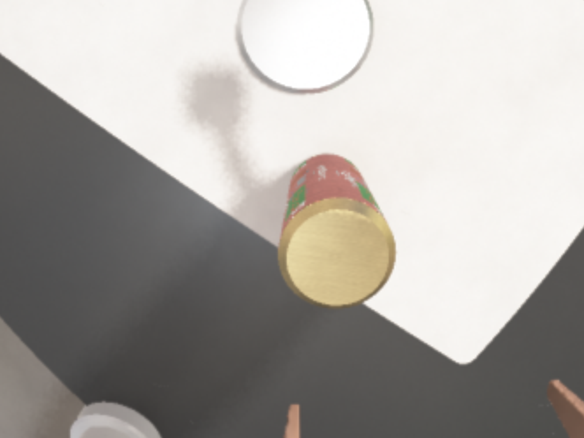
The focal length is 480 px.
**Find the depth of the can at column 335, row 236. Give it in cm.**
21 cm

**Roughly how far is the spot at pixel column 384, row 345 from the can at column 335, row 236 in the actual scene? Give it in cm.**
20 cm

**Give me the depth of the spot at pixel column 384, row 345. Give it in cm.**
37 cm

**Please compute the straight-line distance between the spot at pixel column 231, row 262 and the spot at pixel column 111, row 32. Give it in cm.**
19 cm

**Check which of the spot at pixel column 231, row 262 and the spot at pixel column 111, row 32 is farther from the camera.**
the spot at pixel column 231, row 262

